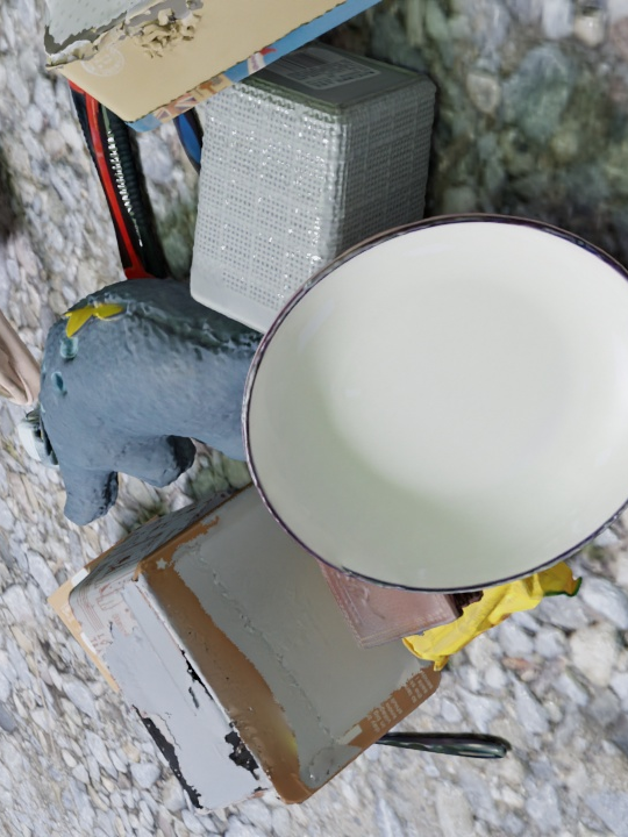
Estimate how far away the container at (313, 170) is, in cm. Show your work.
Endpoints: (267, 66), (267, 329)
Actual size ≈ 12.4 cm
Apparent size = 329 - 66 = 263 px
Focal length ≈ 1070 px
Depth = focal length * actual size / apparent size = 1070 * 12.4 / 263 = 50.4 cm
